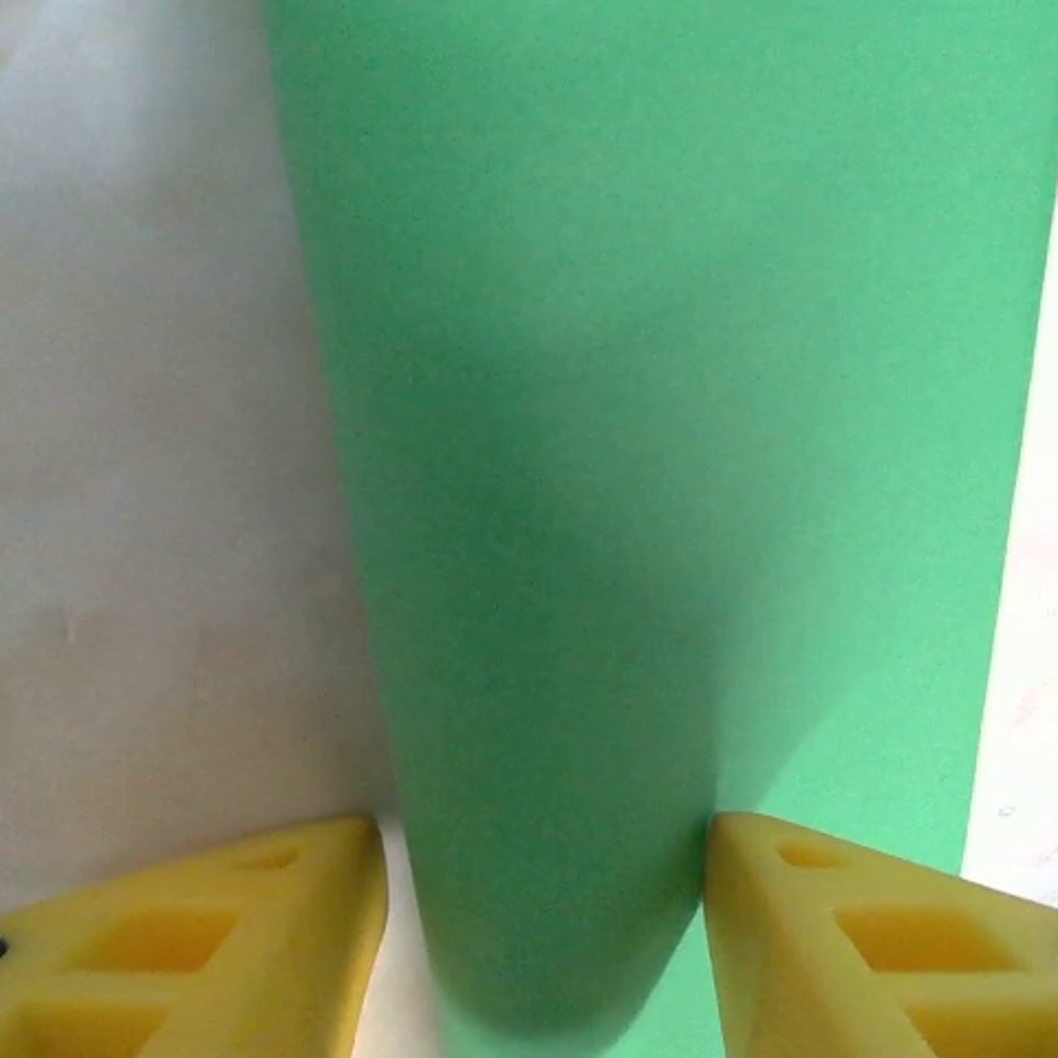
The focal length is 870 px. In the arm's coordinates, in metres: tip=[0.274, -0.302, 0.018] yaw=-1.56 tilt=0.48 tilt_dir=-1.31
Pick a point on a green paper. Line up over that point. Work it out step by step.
Green paper: pixel (673, 274)
Going straight down, the gripper lands at: (536, 851)
Error right in the picture ≈ 0.015 m
Error up in the picture ≈ 0.060 m
Picture right, in the arm's axes = (cos(yaw), sin(yaw)) = (cos(-1.56), sin(-1.56)) = (0.011, -1.000)
Picture up, in the arm's axes = (-sin(yaw), cos(yaw)) = (1.000, 0.011)
Move = error right · picture right + error up · picture up = 0.015 · (0.011, -1.000) + 0.060 · (1.000, 0.011) = (0.060, -0.014) m
New position = tip + move = (0.274, -0.302) + (0.060, -0.014) = (0.334, -0.316) m
Length of the move = √(0.060² + (-0.014)²) = 0.062 m
Already lined up (within 0.02 m)? 0.062 ≥ 0.02, so no
